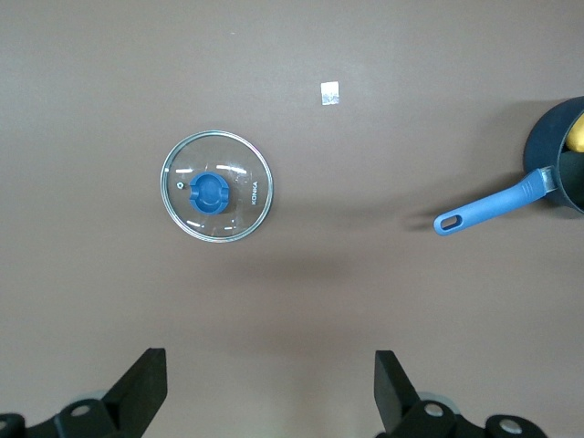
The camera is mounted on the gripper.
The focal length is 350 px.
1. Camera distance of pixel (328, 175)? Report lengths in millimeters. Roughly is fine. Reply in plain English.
It's 536 mm away.
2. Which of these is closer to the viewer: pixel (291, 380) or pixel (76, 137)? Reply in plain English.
I'd say pixel (76, 137).
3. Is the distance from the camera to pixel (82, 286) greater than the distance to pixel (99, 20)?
Yes
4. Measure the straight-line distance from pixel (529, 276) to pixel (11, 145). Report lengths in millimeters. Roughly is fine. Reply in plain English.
About 836 mm apart.
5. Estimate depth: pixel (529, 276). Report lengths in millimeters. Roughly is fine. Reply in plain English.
About 568 mm.
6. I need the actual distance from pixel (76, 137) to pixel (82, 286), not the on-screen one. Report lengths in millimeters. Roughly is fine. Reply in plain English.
241 mm
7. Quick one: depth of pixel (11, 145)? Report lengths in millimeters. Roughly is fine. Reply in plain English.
Roughly 531 mm.
